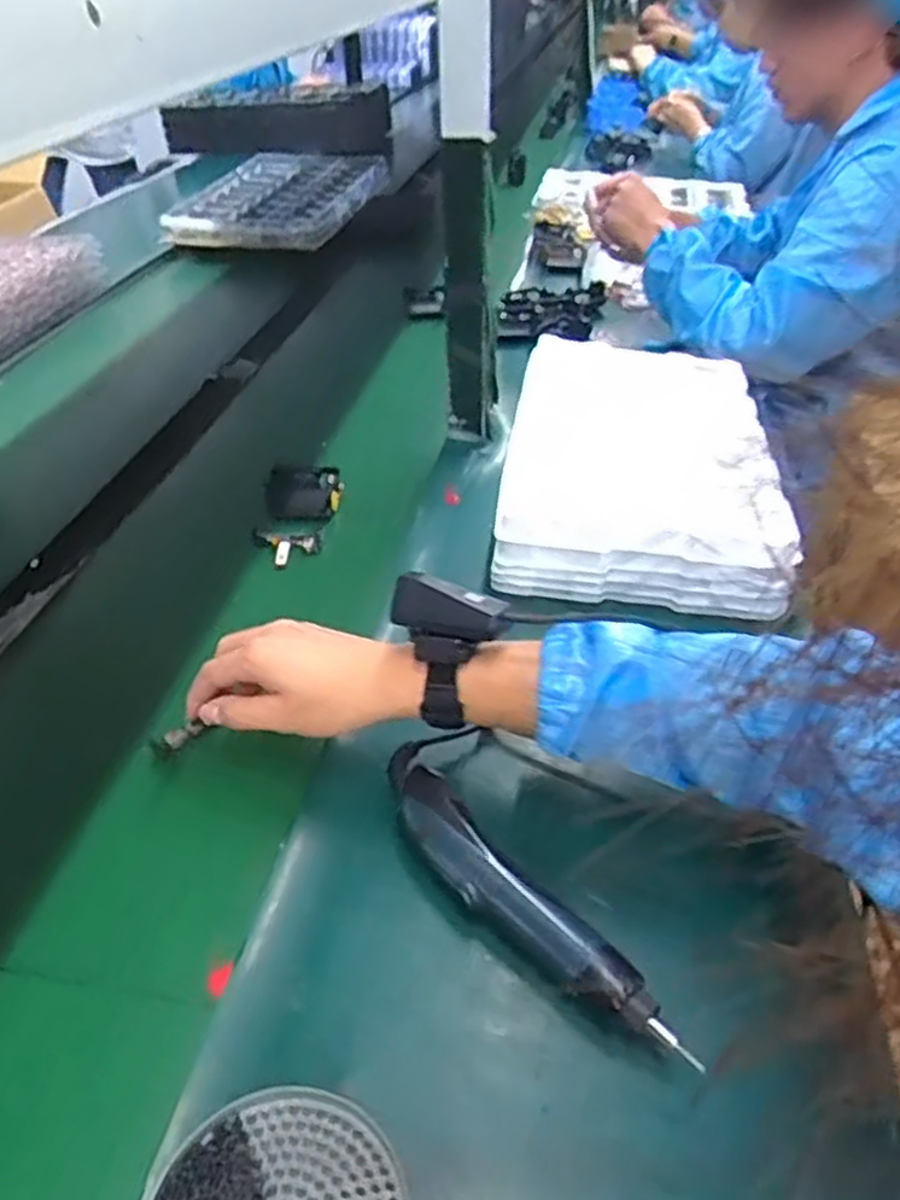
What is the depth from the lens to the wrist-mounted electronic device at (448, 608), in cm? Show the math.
Opposite edges: (392, 596), (502, 631)
Physical size across the view: about 7.0 cm
Size in pixels = sqrt((502 - 392)^2 + (631 - 596)^2) = 115 px
Focal length: about 850 px
Distance = focal length * physical size / size in pixels = 850 * 7.0 / 115 = 51.7 cm
